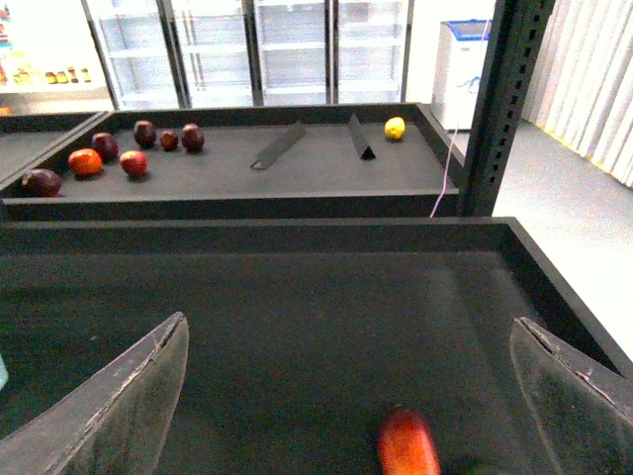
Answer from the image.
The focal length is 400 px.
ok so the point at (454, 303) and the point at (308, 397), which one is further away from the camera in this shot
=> the point at (454, 303)
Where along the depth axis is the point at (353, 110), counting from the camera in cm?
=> around 146.2 centimetres
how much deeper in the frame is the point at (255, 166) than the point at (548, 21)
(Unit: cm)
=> around 56.7 centimetres
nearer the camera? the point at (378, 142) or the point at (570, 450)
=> the point at (570, 450)
